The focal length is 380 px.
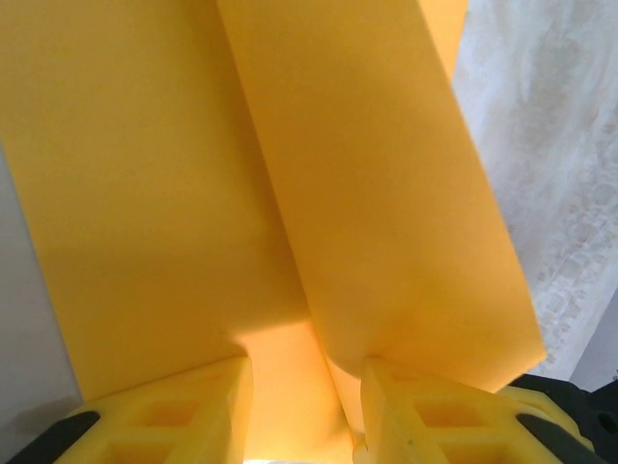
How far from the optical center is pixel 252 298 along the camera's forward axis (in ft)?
0.268

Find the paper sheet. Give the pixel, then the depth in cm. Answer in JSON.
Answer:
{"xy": [386, 192], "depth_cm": 7.5}

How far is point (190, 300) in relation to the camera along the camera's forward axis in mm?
73

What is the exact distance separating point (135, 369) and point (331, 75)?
0.065 meters

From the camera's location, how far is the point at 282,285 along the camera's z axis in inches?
3.38

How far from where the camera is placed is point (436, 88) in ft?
0.244

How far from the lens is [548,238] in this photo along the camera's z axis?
21.0 cm

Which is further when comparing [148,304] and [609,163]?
[609,163]

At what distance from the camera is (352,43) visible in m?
0.066

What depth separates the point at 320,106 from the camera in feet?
0.224

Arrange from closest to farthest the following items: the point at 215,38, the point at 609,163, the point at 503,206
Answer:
the point at 215,38
the point at 503,206
the point at 609,163

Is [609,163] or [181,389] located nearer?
[181,389]

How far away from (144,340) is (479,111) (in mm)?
111

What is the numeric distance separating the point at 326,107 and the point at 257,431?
82 mm

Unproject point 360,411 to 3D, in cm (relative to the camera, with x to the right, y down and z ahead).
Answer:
(1.5, 4.6, 9.9)

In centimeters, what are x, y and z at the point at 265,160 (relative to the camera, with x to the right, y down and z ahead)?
(-0.7, -1.4, 7.2)

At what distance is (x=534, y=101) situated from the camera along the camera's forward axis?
0.136m

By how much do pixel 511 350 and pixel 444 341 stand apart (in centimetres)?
1.6
